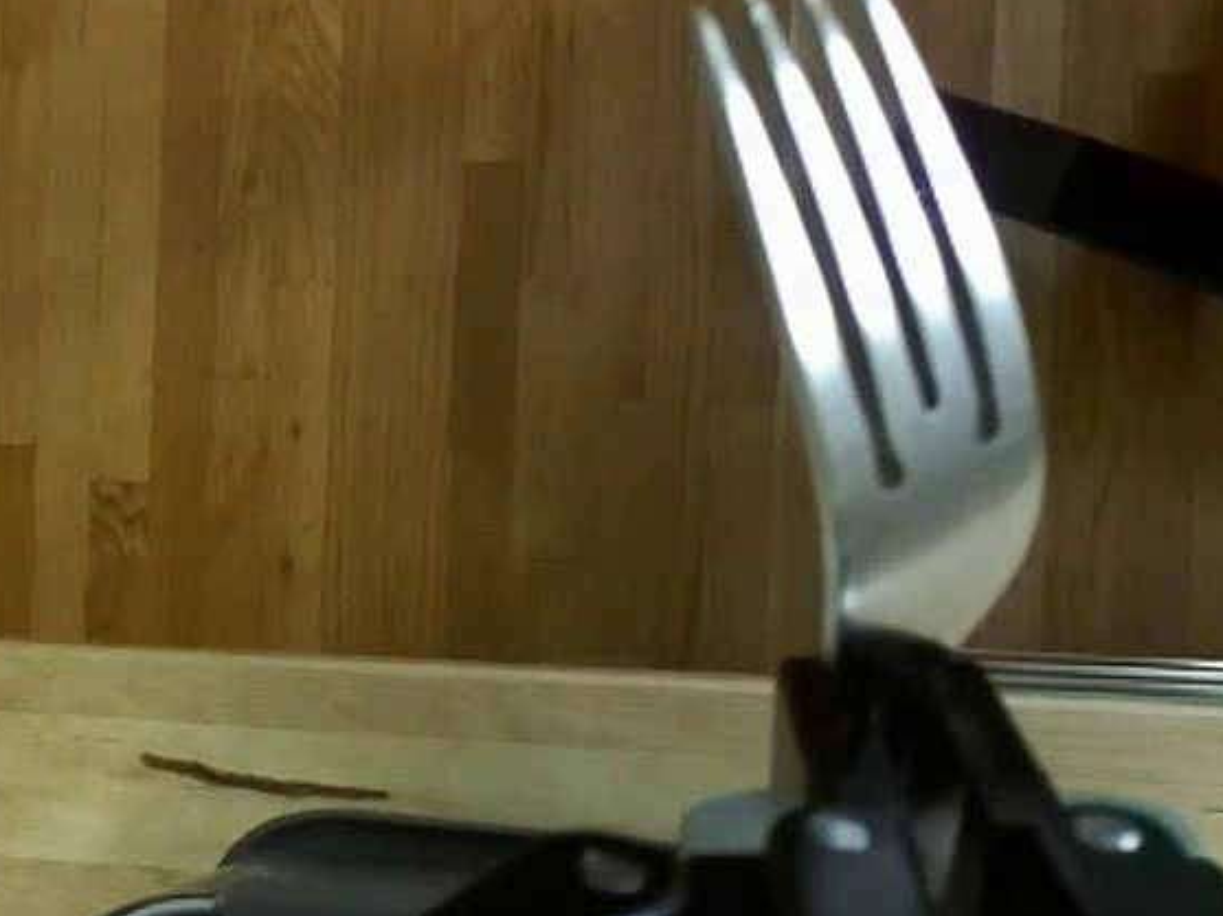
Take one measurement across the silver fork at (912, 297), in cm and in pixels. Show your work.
Physical size ~ 2.2 cm
Edges: (780, 326), (1010, 277)
Apparent size = sqrt((1010 - 780)**2 + (326 - 277)**2) = 235 px
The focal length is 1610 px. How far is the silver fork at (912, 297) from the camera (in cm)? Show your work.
Distance = focal length * physical size / apparent size = 1610 * 2.2 / 235 = 15.1 cm
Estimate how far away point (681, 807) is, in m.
0.480
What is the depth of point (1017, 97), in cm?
133.2
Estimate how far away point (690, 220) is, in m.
1.388
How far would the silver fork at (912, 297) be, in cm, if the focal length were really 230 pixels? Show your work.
Distance = focal length * physical size / apparent size = 230 * 2.2 / 235 = 2.2 cm
